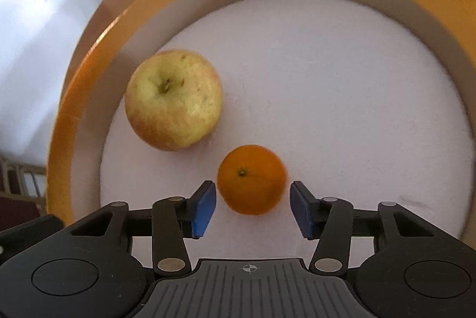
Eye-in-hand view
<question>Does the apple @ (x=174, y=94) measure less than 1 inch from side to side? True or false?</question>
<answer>False.</answer>
